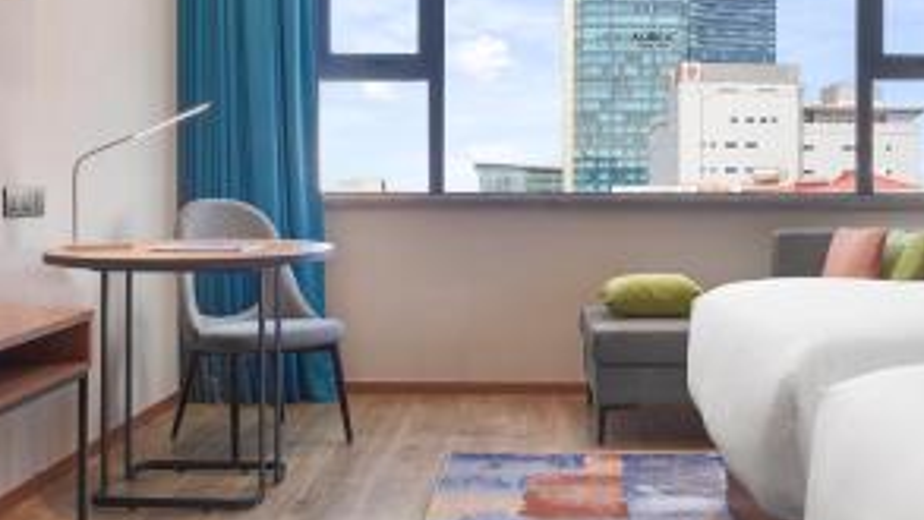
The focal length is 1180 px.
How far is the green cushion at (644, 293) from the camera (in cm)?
448.0
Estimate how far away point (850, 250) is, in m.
4.570
